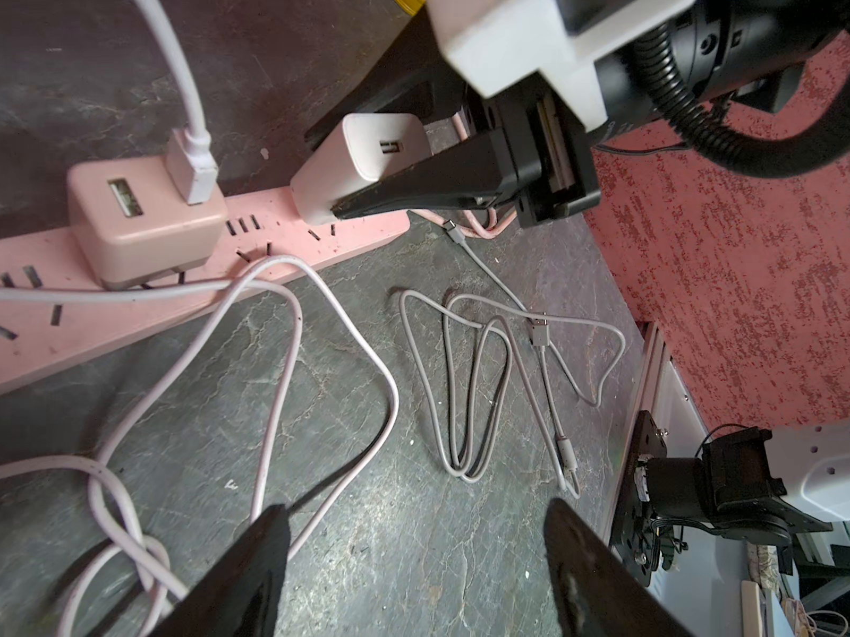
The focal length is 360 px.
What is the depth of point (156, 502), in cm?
15.3
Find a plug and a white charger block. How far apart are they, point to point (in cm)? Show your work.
Plug: at (141, 233), depth ≈ 11.3 cm
White charger block: at (375, 144), depth ≈ 15.0 cm
Difference in the image plane ≈ 8.1 cm
Depth difference = 15.0 - 11.3 = 3.7 cm
Straight-line distance = sqrt(difference in the image plane^2 + depth difference^2) = sqrt(8.1^2 + 3.7^2) = 8.9 cm
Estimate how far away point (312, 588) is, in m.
0.184
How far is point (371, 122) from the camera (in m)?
0.151
